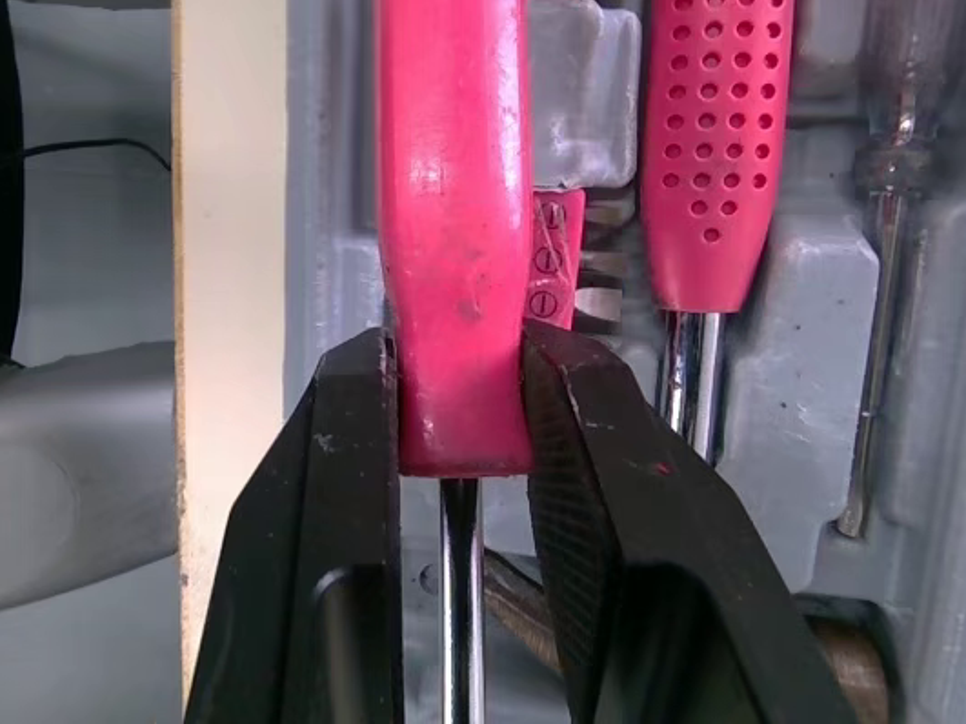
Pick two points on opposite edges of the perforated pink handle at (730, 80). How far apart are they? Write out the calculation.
Physical size ~ 2.1 cm
Edge pixels: (650, 75), (788, 85)
Apparent size = sqrt((788 - 650)**2 + (85 - 75)**2) = 138 px
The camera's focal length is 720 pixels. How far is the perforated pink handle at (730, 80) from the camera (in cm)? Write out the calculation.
Depth = focal length * physical size / apparent size = 720 * 2.1 / 138 = 11.0 cm
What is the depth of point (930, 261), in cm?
11.2
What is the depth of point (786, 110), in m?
0.114
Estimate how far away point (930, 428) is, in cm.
11.4
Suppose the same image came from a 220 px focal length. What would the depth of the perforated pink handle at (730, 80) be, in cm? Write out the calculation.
Depth = focal length * physical size / apparent size = 220 * 2.1 / 138 = 3.3 cm
